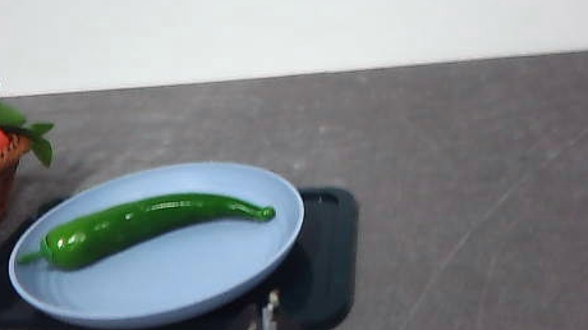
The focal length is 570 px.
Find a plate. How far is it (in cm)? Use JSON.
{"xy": [178, 275], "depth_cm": 38.5}
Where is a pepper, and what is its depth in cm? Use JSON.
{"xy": [76, 243], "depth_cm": 39.2}
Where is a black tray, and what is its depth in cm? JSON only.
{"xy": [313, 280], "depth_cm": 36.5}
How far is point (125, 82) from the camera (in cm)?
80.6
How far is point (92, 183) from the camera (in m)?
0.55
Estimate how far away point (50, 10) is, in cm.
77.2
